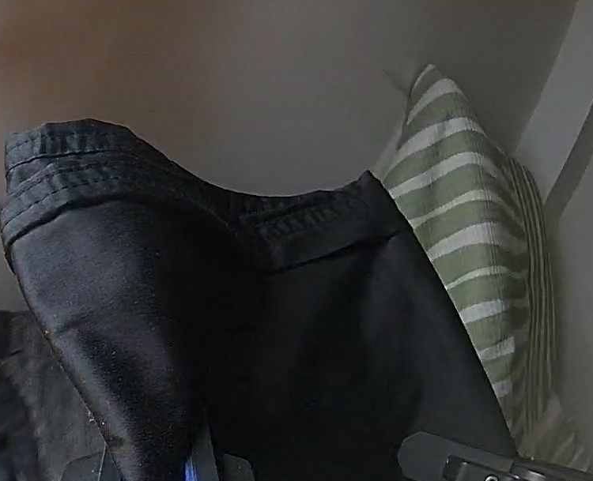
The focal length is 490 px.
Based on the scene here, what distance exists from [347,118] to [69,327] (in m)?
0.413

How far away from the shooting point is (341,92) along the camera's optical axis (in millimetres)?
448

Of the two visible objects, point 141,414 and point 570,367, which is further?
point 570,367

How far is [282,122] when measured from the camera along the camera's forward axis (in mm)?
414

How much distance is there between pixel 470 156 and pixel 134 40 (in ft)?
1.232

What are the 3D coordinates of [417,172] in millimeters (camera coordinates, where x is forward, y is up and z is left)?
(526, 75, -135)

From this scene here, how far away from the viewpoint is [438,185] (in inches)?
20.47

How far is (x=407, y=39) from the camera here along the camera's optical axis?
0.478 m

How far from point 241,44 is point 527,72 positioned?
25.53 inches

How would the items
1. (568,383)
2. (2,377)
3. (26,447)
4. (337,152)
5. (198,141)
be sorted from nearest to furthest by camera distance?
(26,447) → (2,377) → (198,141) → (337,152) → (568,383)

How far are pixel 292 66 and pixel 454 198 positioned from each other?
231 mm

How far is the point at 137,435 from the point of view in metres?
0.093

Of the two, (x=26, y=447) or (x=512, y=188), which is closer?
(x=26, y=447)

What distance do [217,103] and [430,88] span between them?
291 mm

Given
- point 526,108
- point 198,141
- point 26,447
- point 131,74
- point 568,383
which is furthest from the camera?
point 568,383

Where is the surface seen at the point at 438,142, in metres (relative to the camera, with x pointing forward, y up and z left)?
(0.524, 0.109, -0.162)

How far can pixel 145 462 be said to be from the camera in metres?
0.090

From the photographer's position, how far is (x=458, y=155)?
517 mm

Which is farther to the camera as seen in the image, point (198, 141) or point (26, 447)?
point (198, 141)

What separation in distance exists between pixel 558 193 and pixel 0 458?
111.8 cm

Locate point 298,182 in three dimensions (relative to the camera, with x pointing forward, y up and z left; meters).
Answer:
(0.470, 0.056, -0.003)

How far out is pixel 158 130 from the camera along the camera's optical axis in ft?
1.094

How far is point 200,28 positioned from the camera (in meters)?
0.313
